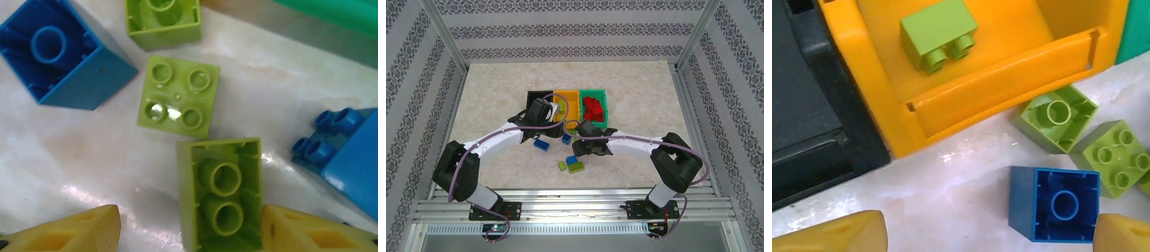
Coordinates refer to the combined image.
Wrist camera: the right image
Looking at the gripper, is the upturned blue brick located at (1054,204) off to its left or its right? Right, I think.
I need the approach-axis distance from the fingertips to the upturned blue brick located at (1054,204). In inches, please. Approx. 2.2 inches.
